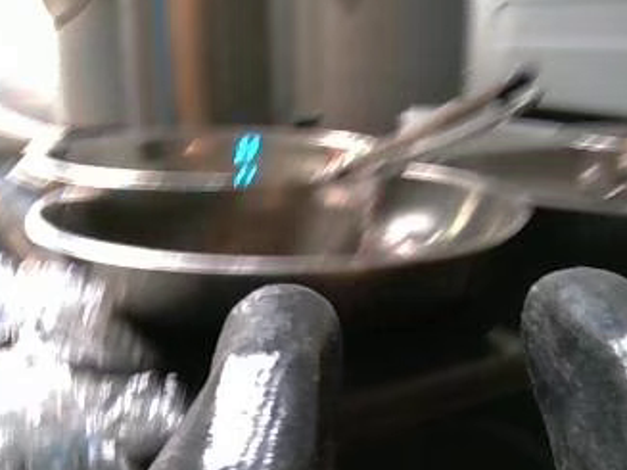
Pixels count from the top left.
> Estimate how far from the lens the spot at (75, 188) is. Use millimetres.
263
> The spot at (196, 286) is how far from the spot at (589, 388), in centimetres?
15.1
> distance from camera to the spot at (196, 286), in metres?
0.214
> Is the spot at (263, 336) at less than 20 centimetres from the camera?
yes
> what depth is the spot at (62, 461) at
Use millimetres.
153
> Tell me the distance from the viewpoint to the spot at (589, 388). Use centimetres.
7.6
